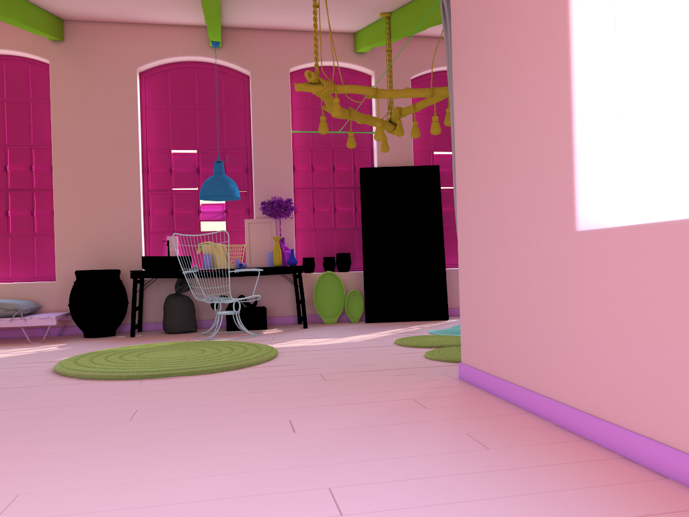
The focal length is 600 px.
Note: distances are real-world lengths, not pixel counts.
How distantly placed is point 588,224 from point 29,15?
20.9 feet

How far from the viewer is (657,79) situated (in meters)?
2.88

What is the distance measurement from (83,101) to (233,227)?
255 centimetres

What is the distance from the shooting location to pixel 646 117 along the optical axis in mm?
2862

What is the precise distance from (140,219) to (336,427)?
19.3 ft

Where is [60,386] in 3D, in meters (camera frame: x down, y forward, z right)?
(0.86, 4.27, -2.04)

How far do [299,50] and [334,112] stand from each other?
3568mm

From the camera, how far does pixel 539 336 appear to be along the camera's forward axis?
10.0 feet

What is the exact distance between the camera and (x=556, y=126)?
2829 millimetres

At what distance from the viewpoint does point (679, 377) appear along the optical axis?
210 centimetres

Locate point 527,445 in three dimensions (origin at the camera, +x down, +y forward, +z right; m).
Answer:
(0.78, 2.57, 0.79)

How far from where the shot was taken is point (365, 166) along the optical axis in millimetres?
8805

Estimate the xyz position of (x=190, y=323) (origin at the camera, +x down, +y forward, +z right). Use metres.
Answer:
(0.74, 7.60, -1.96)

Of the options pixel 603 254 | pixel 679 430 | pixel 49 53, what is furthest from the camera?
pixel 49 53

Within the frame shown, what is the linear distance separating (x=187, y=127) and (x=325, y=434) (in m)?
6.47

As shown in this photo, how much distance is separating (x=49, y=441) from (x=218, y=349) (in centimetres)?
278

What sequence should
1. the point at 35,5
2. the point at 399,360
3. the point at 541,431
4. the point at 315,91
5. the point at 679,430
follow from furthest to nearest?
the point at 35,5 > the point at 315,91 > the point at 399,360 > the point at 541,431 > the point at 679,430

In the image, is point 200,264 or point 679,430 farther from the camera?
point 200,264

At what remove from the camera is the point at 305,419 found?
3131mm

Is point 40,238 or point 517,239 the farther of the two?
point 40,238

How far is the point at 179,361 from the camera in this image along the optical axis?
491 centimetres

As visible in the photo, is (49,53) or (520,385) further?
(49,53)

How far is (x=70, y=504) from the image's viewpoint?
6.81 ft
